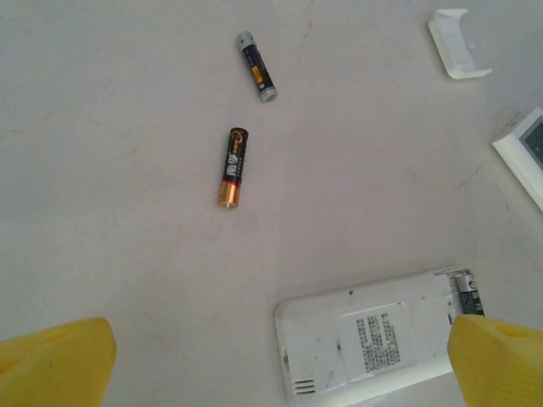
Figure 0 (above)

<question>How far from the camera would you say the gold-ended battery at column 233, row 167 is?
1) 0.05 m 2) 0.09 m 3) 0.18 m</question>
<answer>3</answer>
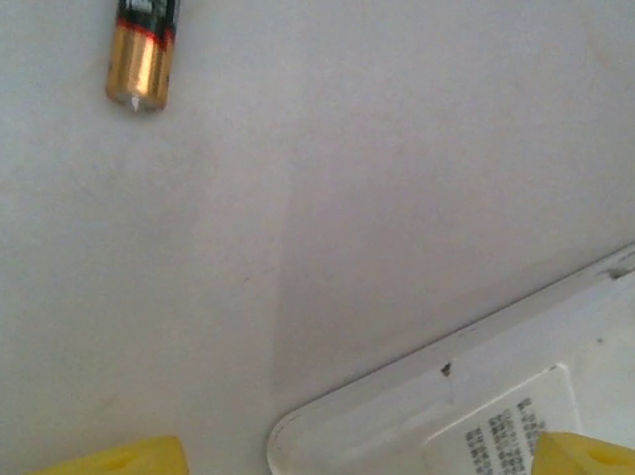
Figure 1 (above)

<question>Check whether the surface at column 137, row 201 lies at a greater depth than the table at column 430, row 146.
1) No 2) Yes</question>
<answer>1</answer>
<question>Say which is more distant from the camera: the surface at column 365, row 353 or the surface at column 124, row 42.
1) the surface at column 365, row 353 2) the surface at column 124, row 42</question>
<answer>1</answer>
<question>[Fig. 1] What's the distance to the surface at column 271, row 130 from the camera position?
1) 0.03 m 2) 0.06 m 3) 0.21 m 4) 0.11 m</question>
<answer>4</answer>
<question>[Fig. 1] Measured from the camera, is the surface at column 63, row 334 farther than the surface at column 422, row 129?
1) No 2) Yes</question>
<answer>1</answer>
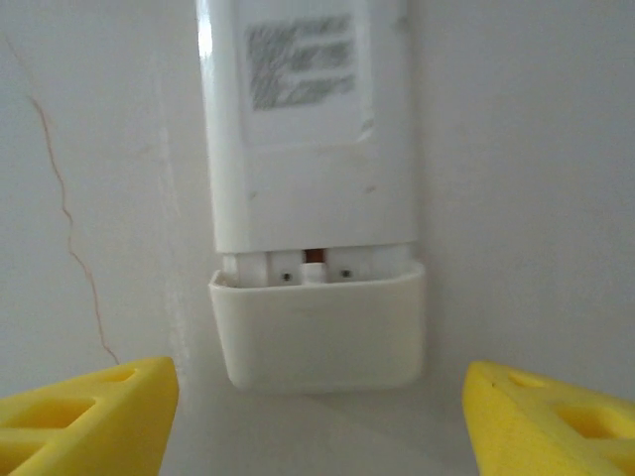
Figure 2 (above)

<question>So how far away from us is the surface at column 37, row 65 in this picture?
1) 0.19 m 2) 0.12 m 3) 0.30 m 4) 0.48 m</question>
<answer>2</answer>
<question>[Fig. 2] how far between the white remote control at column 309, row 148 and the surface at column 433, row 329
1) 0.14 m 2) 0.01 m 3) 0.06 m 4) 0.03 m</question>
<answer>3</answer>
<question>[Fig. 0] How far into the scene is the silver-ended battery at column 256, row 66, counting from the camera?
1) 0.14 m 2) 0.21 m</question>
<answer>2</answer>
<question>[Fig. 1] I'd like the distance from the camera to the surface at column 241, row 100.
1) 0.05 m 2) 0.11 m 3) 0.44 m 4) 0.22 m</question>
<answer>2</answer>
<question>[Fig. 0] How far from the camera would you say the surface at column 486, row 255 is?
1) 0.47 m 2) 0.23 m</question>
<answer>2</answer>
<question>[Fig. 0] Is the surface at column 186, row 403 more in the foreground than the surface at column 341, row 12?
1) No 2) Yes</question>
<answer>2</answer>
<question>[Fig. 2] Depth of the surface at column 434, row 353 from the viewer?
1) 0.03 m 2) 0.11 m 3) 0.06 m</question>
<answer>2</answer>
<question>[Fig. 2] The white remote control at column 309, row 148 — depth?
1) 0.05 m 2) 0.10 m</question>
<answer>2</answer>
